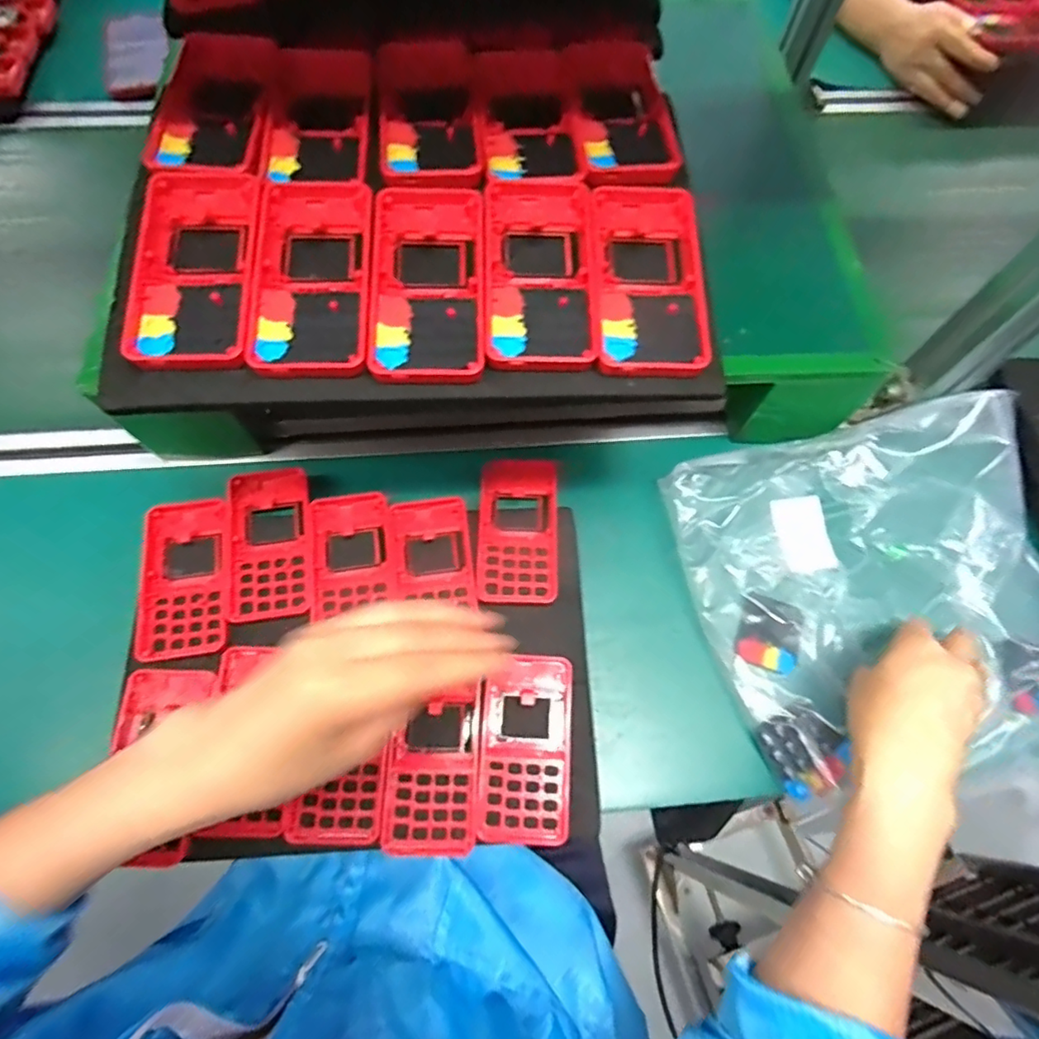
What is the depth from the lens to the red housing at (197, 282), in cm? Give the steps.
Edge pixels: (200, 174), (177, 369)
True span across the view ~ 11.0 cm
Span in pixels = sqrt((200 - 177)**2 + (369 - 174)**2) = 196 px
Focal length ~ 580 px
Depth = focal length * true span / span in pixels = 580 * 11.0 / 196 = 32.6 cm
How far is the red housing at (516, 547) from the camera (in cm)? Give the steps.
Edge pixels: (517, 460), (516, 604)
True span across the view ~ 11.7 cm
Span in pixels = sqrt((517 - 516)**2 + (604 - 460)**2) = 144 px
Depth = focal length * true span / span in pixels = 580 * 11.7 / 144 = 47.1 cm
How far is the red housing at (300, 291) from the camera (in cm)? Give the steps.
Edge pixels: (314, 185), (304, 375)
True span across the view ~ 10.7 cm
Span in pixels = sqrt((314 - 304)**2 + (375 - 185)**2) = 190 px
Depth = focal length * true span / span in pixels = 580 * 10.7 / 190 = 32.7 cm
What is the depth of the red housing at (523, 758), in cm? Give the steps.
Edge pixels: (529, 655), (522, 846)
True span across the view ~ 13.4 cm
Span in pixels = sqrt((529 - 522)**2 + (846 - 655)**2) = 191 px
Depth = focal length * true span / span in pixels = 580 * 13.4 / 191 = 40.7 cm
